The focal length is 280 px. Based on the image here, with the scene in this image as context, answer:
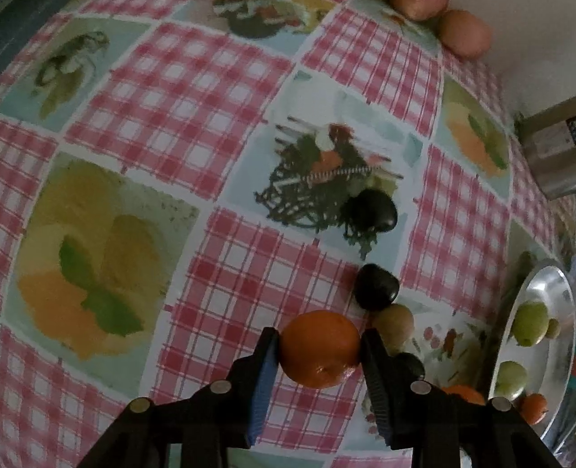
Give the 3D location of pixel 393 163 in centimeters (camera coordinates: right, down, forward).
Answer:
(7.4, -5.2, 18.4)

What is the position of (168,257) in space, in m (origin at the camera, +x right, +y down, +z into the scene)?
(-0.064, 0.011, 0.139)

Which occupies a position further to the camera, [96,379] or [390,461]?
[390,461]

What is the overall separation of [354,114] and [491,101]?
0.23 m

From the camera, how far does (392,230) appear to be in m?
0.17

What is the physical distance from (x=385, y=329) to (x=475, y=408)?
0.08 meters

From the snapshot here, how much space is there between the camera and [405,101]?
19.8 cm

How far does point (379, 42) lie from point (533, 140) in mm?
239

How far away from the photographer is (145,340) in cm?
12.6

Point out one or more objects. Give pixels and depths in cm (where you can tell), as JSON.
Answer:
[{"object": "tray", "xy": [559, 286]}, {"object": "brown kiwi-like fruit", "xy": [393, 322], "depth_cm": 14.0}]

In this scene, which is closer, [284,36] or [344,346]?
[344,346]

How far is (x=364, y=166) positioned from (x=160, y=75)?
0.514 feet

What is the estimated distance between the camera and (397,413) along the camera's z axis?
6.0 cm

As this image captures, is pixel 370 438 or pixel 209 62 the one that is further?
pixel 209 62

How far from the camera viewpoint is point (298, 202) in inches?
6.38

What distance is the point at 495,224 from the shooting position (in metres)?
0.21

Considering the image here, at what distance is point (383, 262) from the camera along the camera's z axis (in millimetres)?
169

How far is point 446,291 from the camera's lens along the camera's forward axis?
178mm
